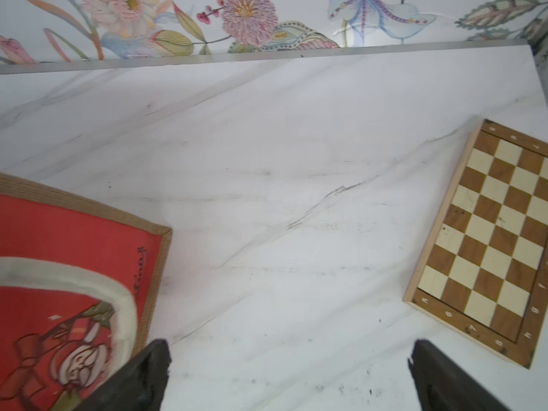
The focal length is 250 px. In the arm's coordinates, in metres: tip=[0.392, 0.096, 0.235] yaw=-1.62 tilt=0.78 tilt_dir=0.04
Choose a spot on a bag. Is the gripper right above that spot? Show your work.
Bag: at (37, 231)
Going straight down, the gripper lands at: (304, 319)
Error right in the picture: about -0.182 m
Error up in the picture: about 0.059 m
Picture right, in the arm's axes = (cos(yaw), sin(yaw)) = (cos(-1.62), sin(-1.62)) = (-0.049, -0.999)
Picture up, in the arm's axes = (-sin(yaw), cos(yaw)) = (0.999, -0.049)
Move = error right * picture right + error up * picture up = -0.182 * (-0.049, -0.999) + 0.059 * (0.999, -0.049) = (0.068, 0.179) m
Goal = tip + move = (0.392, 0.096) + (0.068, 0.179) = (0.460, 0.275) m
Length of the move = sqrt(0.068^2 + 0.179^2) = 0.191 m
Lined up (within 0.02 m)? 0.191 >= 0.02, so no
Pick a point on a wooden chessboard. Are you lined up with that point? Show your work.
Wooden chessboard: at (496, 239)
Going straight down, the gripper lands at: (304, 319)
Error right in the picture: about 0.217 m
Error up in the picture: about 0.084 m
Picture right, in the arm's axes = (cos(yaw), sin(yaw)) = (cos(-1.62), sin(-1.62)) = (-0.049, -0.999)
Picture up, in the arm's axes = (-sin(yaw), cos(yaw)) = (0.999, -0.049)
Move = error right * picture right + error up * picture up = 0.217 * (-0.049, -0.999) + 0.084 * (0.999, -0.049) = (0.073, -0.221) m
Goal = tip + move = (0.392, 0.096) + (0.073, -0.221) = (0.465, -0.125) m
Length of the move = sqrt(0.073^2 + (-0.221)^2) = 0.233 m
Lined up (within 0.02 m)? 0.233 >= 0.02, so no
